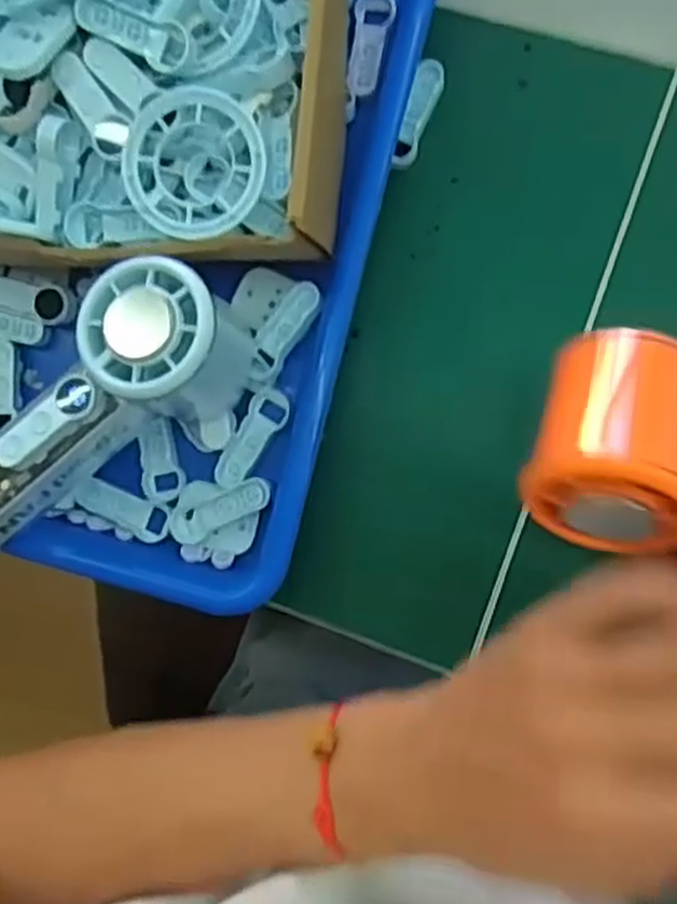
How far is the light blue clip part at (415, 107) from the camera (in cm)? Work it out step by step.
Edges: (434, 59), (402, 170)
True size ≈ 5.4 cm
Size in the image = √((434 − 402)² + (170 − 59)²) = 116 px
Focal length ≈ 810 px
Depth = focal length × true size ÷ size in the image = 810 × 5.4 ÷ 116 = 37.7 cm
